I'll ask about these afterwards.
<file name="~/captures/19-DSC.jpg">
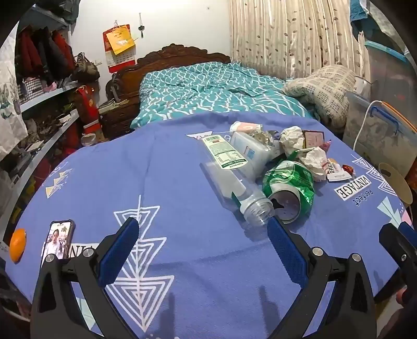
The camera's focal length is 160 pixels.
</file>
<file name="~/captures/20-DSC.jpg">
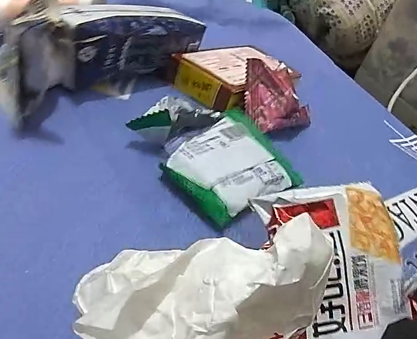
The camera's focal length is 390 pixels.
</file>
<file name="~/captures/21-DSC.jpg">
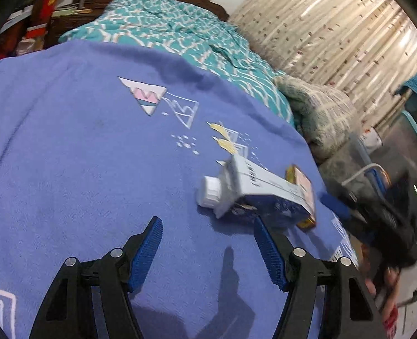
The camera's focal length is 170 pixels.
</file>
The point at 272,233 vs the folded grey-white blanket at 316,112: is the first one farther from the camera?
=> Nope
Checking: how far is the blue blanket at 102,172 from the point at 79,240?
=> Roughly 2.5in
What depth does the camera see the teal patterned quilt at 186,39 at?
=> Roughly 25.3in
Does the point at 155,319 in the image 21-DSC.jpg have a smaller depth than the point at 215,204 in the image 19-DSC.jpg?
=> Yep
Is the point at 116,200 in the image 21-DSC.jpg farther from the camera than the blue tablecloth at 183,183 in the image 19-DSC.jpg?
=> Nope
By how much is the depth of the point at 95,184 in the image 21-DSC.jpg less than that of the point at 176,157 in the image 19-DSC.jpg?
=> 10.5in
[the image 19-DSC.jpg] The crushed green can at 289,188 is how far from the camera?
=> Roughly 7.7in
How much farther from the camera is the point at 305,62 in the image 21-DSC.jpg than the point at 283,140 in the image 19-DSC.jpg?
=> 30.8in
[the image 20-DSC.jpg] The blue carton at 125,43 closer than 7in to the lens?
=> Nope
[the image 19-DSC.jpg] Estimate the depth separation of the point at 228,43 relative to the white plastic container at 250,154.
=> Roughly 59.8in
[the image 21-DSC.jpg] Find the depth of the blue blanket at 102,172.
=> Roughly 5.0in
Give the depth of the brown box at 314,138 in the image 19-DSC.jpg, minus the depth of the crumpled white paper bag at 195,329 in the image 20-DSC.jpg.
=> 9.1in
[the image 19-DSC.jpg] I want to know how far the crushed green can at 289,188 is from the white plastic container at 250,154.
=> Roughly 4.1in
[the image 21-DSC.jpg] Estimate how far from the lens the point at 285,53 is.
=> Roughly 46.4in
